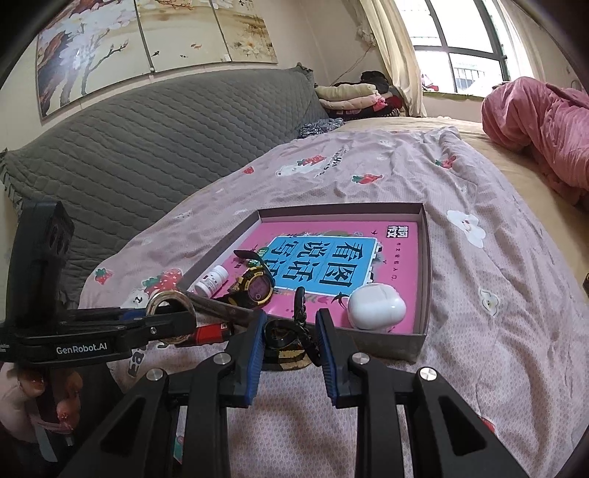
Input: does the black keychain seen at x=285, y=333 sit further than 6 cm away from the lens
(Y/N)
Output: Y.
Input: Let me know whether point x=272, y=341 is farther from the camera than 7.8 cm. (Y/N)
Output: Y.
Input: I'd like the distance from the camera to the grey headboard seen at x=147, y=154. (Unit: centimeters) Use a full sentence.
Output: From the lens, the grey headboard seen at x=147, y=154 is about 64.3 cm away.
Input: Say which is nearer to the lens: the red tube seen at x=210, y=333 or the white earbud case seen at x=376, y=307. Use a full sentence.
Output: The nearer to the camera, of the red tube seen at x=210, y=333 and the white earbud case seen at x=376, y=307, is the white earbud case.
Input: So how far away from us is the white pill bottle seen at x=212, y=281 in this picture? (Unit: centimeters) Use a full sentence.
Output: The camera is separated from the white pill bottle seen at x=212, y=281 by 28.7 cm.
